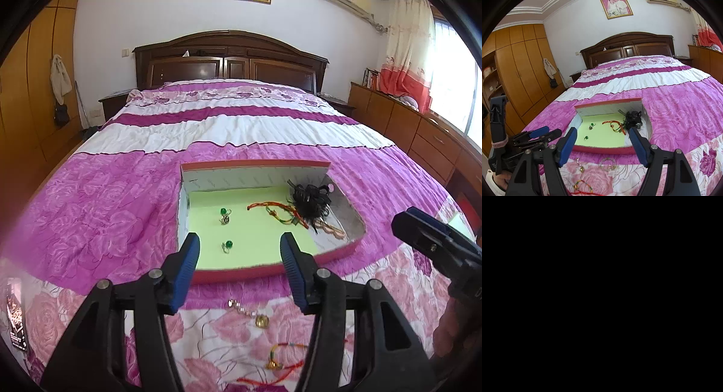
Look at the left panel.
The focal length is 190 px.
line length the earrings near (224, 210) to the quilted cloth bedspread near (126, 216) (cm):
17.1
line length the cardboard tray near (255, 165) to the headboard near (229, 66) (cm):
165.6
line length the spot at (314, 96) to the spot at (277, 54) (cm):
64.9
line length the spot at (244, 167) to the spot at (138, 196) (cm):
20.5
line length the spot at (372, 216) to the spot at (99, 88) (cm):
244.4
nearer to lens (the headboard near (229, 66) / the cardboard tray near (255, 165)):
cardboard tray
